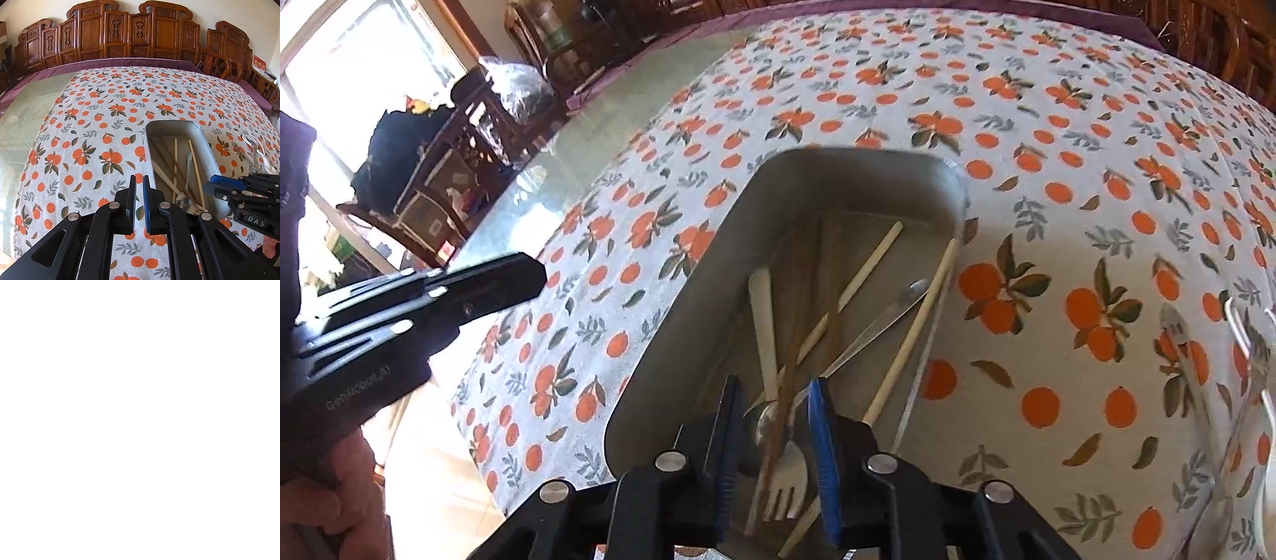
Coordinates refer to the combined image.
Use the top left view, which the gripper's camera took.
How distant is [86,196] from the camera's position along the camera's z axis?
0.215m

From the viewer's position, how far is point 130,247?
163 millimetres

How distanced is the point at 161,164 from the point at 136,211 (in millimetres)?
106

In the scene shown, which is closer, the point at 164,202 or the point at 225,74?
the point at 164,202

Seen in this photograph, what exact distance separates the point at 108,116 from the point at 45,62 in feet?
4.518

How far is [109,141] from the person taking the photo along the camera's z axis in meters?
0.299

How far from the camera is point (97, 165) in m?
0.258

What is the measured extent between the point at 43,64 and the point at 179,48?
1438 millimetres

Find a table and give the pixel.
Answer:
(6,140)

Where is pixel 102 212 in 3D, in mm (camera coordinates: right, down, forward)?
(-23, 43, 68)

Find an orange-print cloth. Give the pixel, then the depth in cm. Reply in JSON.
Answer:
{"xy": [97, 138], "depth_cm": 30.2}

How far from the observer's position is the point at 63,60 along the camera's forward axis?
1.019 meters

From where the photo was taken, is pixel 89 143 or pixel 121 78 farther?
pixel 121 78

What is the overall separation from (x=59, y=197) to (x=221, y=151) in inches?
15.40

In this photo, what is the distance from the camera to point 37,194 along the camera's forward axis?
200 millimetres

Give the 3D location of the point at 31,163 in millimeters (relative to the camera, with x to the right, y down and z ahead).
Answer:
(-269, 55, 241)

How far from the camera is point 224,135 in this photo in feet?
1.103

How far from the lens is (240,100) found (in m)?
0.505

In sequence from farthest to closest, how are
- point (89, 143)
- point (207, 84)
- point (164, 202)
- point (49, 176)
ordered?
point (207, 84)
point (89, 143)
point (49, 176)
point (164, 202)
